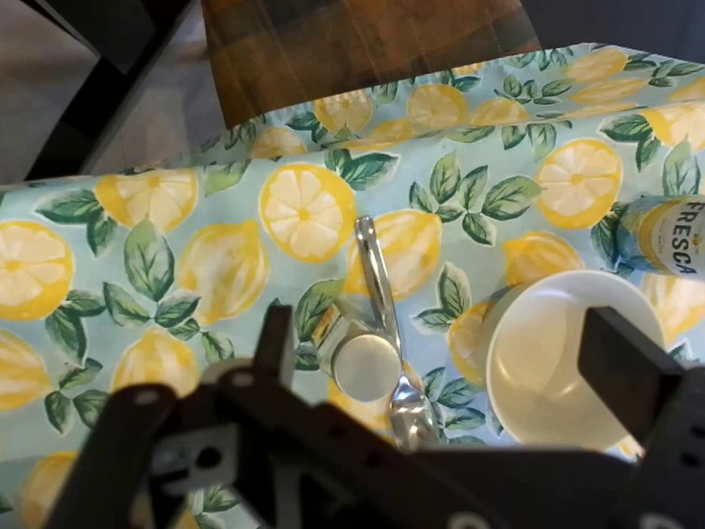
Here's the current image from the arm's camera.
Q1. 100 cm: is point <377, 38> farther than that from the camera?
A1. no

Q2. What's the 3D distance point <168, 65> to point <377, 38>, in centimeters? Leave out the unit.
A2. 58.4

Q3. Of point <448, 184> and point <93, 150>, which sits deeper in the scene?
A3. point <93, 150>

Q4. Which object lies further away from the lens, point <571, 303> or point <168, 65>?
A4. point <168, 65>

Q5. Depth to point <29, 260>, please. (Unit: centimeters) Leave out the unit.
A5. 39.2

